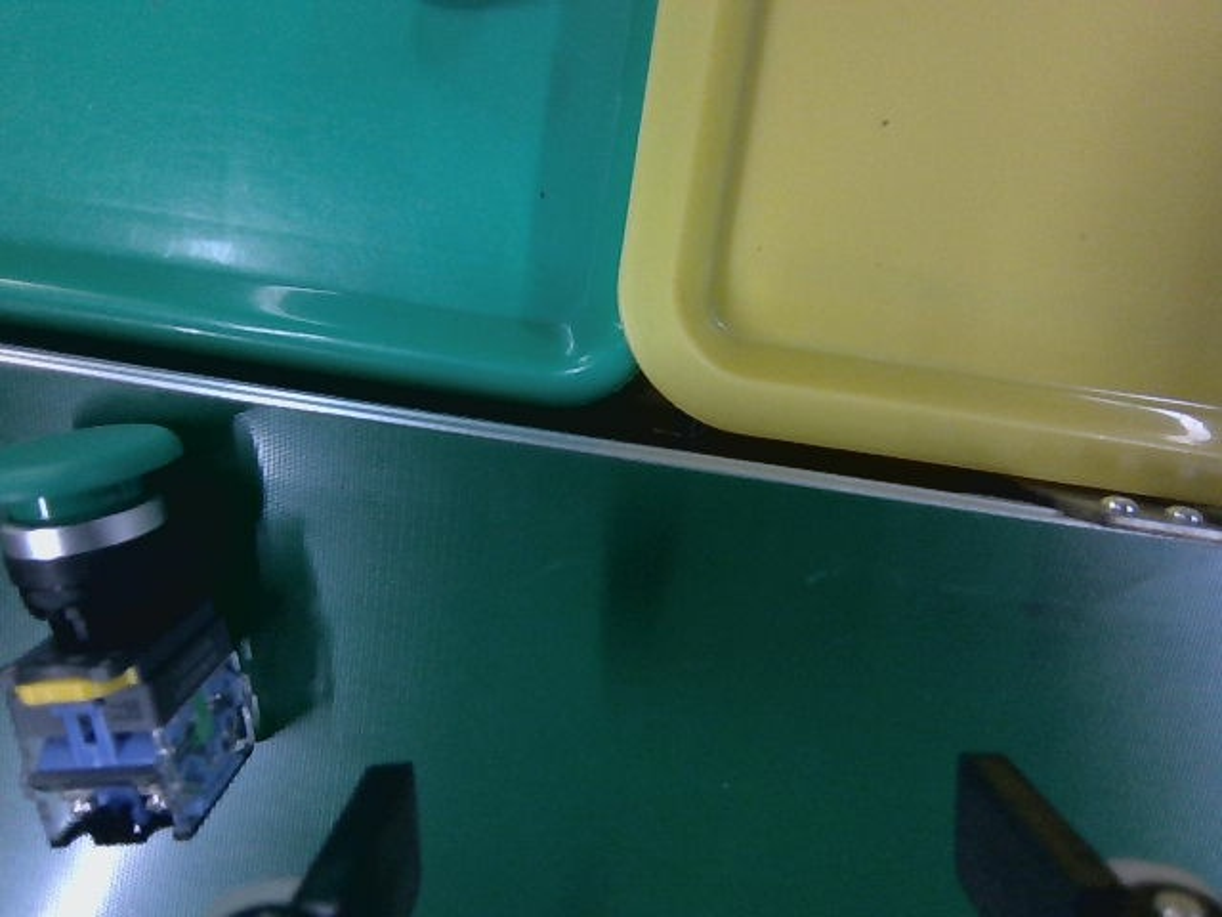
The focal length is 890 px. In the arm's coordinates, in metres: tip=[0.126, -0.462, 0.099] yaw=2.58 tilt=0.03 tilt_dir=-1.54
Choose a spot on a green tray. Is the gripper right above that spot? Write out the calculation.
Green tray: pixel (367, 190)
Spot straight below the gripper: (671, 707)
Error right in the picture ~ -0.079 m
Error up in the picture ~ 0.126 m
Picture right, in the arm's axes = (cos(yaw), sin(yaw)) = (cos(2.58), sin(2.58)) = (-0.846, 0.533)
Picture up, in the arm's axes = (-sin(yaw), cos(yaw)) = (-0.533, -0.846)
Move = error right * picture right + error up * picture up = -0.079 * (-0.846, 0.533) + 0.126 * (-0.533, -0.846) = (0.000, -0.149) m
New position = tip + move = (0.126, -0.462) + (0.000, -0.149) = (0.126, -0.611) m
Distance to move = sqrt(0.000**2 + (-0.149)**2) = 0.149 m
Lined up (within 0.02 m)? 0.149 >= 0.02, so no
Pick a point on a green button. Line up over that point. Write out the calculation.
Green button: pixel (79, 476)
Spot straight below the gripper: (671, 707)
Error right in the picture ~ -0.114 m
Error up in the picture ~ 0.056 m
Picture right, in the arm's axes = (cos(yaw), sin(yaw)) = (cos(2.58), sin(2.58)) = (-0.846, 0.533)
Picture up, in the arm's axes = (-sin(yaw), cos(yaw)) = (-0.533, -0.846)
Move = error right * picture right + error up * picture up = -0.114 * (-0.846, 0.533) + 0.056 * (-0.533, -0.846) = (0.067, -0.108) m
New position = tip + move = (0.126, -0.462) + (0.067, -0.108) = (0.193, -0.570) m
Distance to move = sqrt(0.067**2 + (-0.108)**2) = 0.127 m
Lined up before the move (within 0.02 m)? 0.127 >= 0.02, so no
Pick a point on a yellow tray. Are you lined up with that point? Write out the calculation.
Yellow tray: pixel (927, 224)
Spot straight below the gripper: (671, 707)
Error right in the picture ~ 0.074 m
Error up in the picture ~ 0.113 m
Picture right, in the arm's axes = (cos(yaw), sin(yaw)) = (cos(2.58), sin(2.58)) = (-0.846, 0.533)
Picture up, in the arm's axes = (-sin(yaw), cos(yaw)) = (-0.533, -0.846)
Move = error right * picture right + error up * picture up = 0.074 * (-0.846, 0.533) + 0.113 * (-0.533, -0.846) = (-0.123, -0.056) m
New position = tip + move = (0.126, -0.462) + (-0.123, -0.056) = (0.003, -0.518) m
Distance to move = sqrt((-0.123)**2 + (-0.056)**2) = 0.135 m
Lined up (within 0.02 m)? 0.135 >= 0.02, so no
